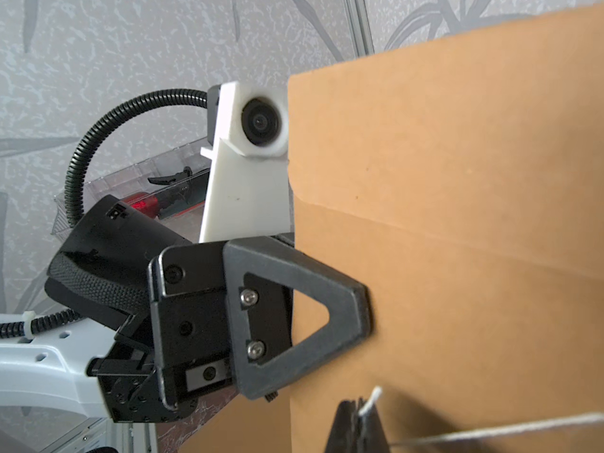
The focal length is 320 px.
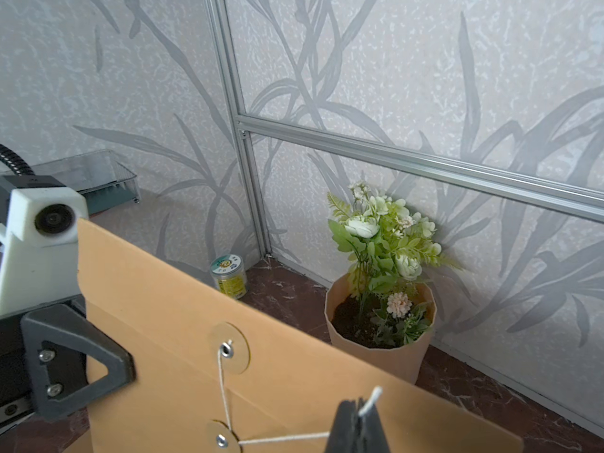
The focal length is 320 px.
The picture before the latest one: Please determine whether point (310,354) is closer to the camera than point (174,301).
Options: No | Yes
Yes

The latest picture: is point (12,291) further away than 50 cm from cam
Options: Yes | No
No

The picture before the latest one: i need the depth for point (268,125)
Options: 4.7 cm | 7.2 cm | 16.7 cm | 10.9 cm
16.7 cm

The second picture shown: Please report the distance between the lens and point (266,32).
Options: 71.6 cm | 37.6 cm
71.6 cm

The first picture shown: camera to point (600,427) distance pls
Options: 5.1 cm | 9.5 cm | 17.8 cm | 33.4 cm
5.1 cm

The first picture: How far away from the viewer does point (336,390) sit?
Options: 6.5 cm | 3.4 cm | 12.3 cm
12.3 cm

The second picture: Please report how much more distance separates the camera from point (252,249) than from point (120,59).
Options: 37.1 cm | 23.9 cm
37.1 cm

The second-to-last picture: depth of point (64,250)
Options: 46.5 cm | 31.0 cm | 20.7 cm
20.7 cm

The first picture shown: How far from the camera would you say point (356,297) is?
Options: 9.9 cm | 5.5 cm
9.9 cm

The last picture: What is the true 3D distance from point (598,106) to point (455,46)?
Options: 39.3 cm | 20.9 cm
20.9 cm

